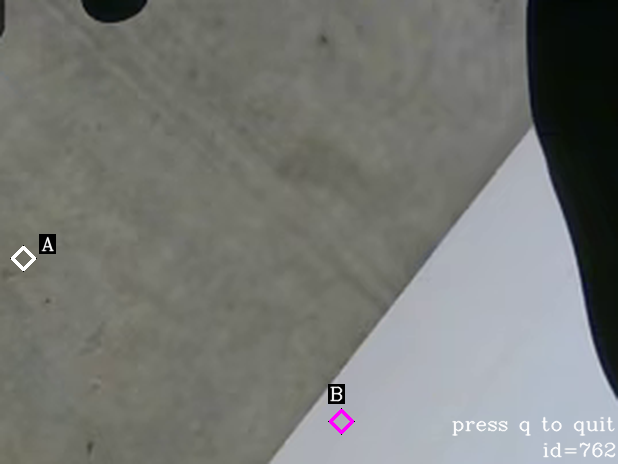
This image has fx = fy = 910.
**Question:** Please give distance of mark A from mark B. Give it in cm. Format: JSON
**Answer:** {"estimate_cm": 22.1}

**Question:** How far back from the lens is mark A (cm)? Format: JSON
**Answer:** {"estimate_cm": 54.6}

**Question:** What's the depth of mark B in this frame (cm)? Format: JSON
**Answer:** {"estimate_cm": 55.6}

